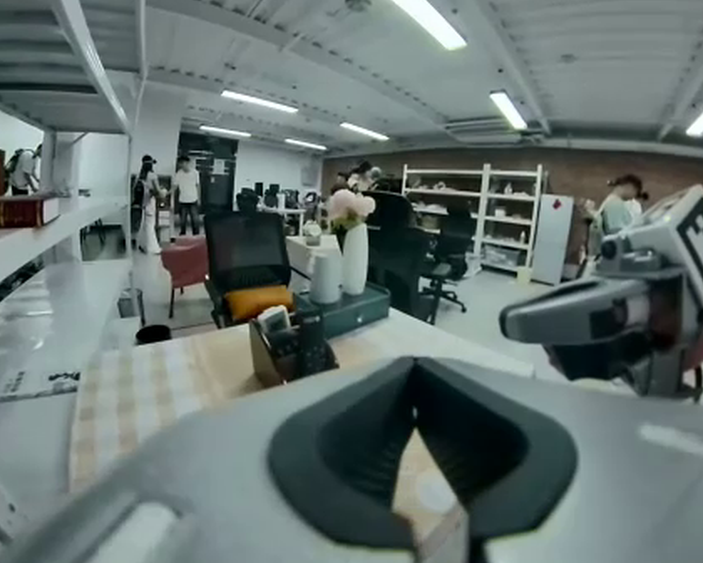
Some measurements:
| line length the point at <235, 92> to the remote control at <307, 337> | 402 centimeters. |
| the remote control at <307, 337> z-depth | 42 centimeters. |
| the point at <541, 36> compared to the point at <377, 59>, nearer | The point at <541, 36>. |
| estimated 3D distance, the point at <513, 314> to the point at <287, 133> | 605 centimeters. |
